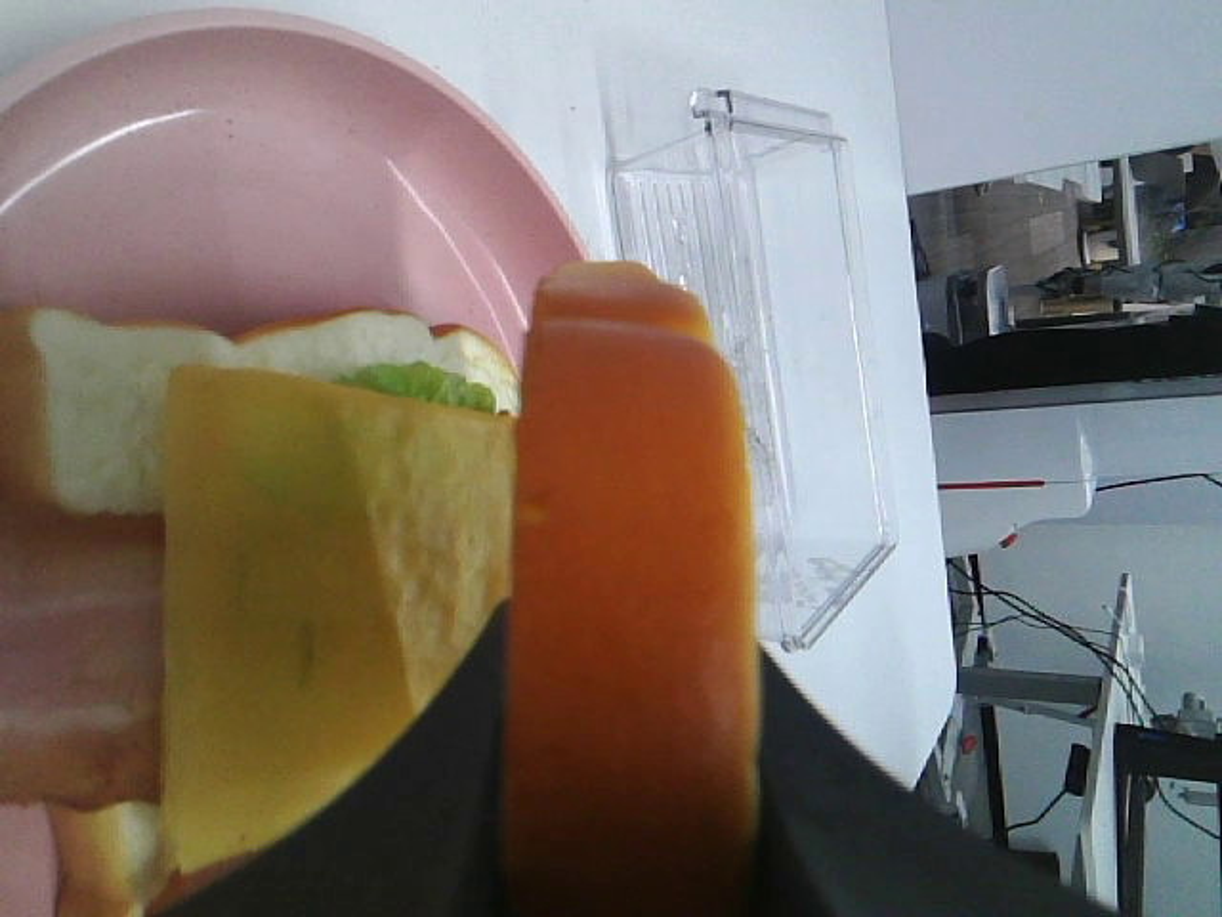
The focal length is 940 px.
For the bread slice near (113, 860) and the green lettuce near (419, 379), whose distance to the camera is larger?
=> green lettuce
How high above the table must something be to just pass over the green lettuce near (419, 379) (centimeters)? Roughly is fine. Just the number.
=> 3
